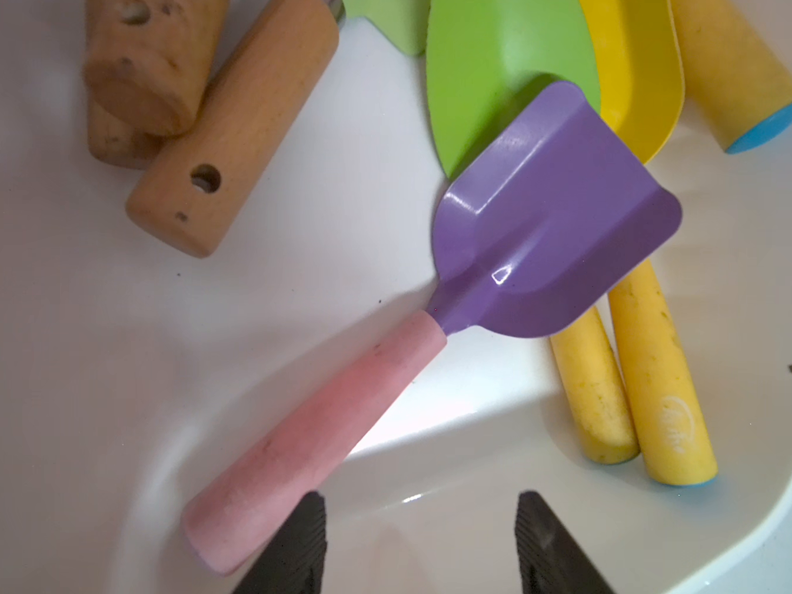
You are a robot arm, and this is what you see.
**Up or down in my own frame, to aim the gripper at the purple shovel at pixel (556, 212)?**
Move up.

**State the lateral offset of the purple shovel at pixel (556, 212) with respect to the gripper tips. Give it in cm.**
Just about 5.4 cm to the right.

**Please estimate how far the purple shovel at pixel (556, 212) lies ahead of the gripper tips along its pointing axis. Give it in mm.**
Around 90 mm forward.

